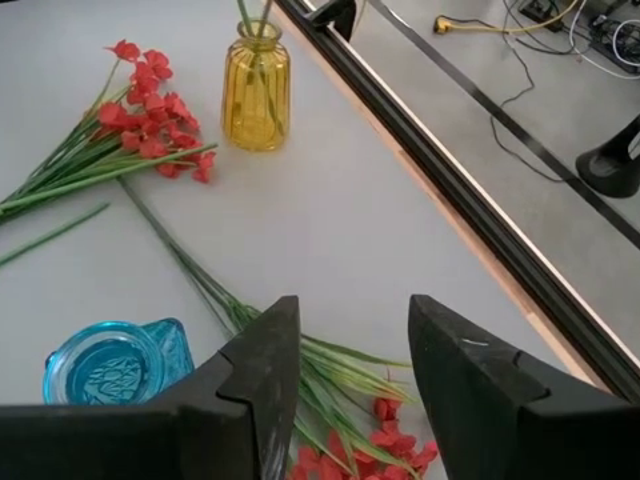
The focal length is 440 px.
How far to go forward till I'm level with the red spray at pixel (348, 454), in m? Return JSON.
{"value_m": 0.109}
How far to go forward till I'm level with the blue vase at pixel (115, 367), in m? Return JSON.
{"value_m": 0.055}
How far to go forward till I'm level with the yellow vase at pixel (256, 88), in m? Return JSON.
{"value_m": 0.306}
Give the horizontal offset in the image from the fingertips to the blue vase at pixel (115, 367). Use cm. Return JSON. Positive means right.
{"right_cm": -9.4}
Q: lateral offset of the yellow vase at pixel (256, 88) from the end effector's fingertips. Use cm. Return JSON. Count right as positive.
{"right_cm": -6.3}
